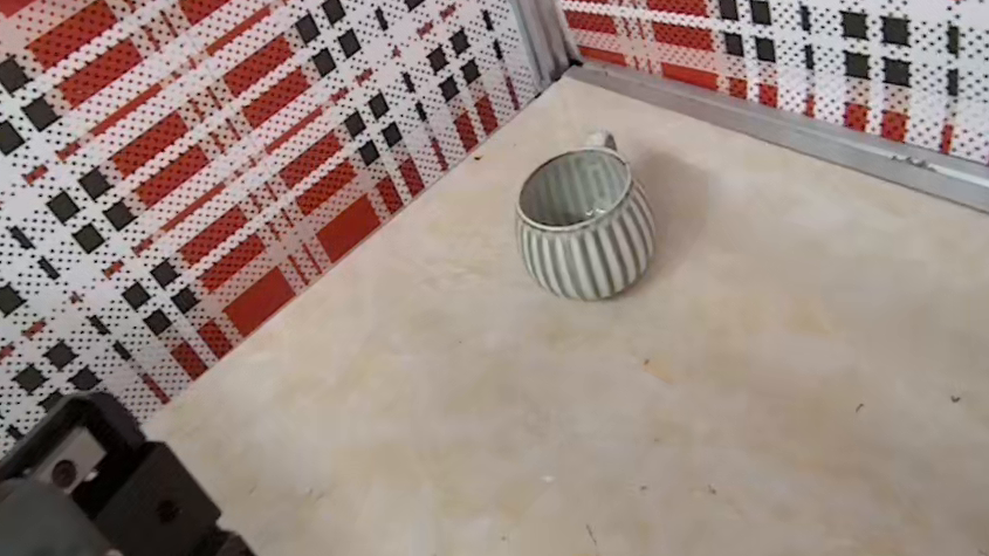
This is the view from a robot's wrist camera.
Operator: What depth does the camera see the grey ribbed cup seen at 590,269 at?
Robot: 55.7 cm.
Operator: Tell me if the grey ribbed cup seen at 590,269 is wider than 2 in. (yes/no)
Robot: Yes.
